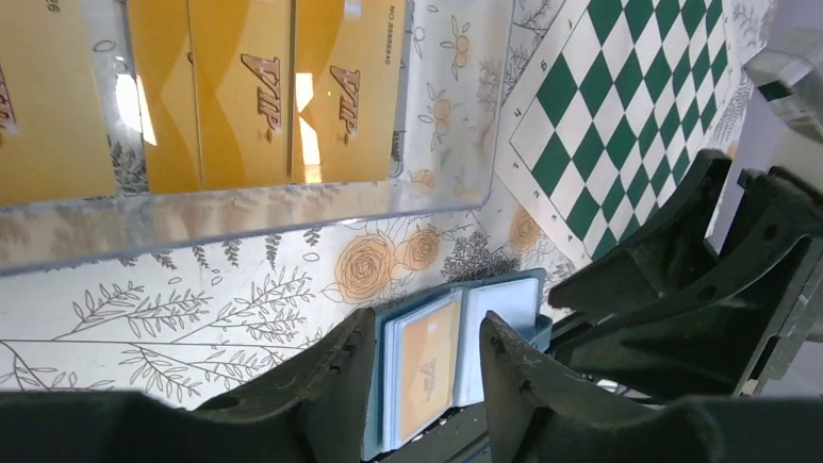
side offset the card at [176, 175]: left 0.10 m
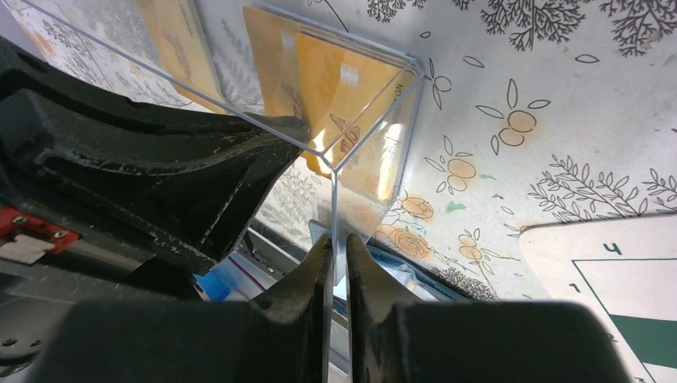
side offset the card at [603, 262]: right 0.11 m
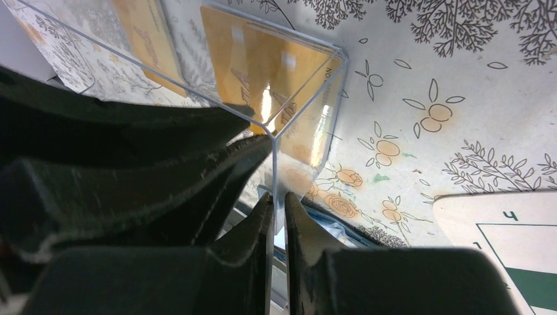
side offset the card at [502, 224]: right 0.11 m
